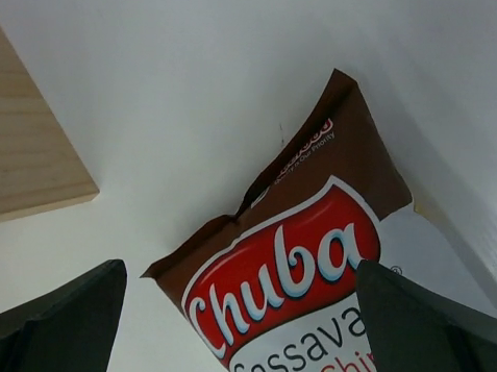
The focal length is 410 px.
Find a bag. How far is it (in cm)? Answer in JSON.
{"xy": [262, 281], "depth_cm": 20.6}
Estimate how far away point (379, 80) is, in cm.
22.6
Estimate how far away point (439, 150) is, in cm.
22.1
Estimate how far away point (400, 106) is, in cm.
22.5
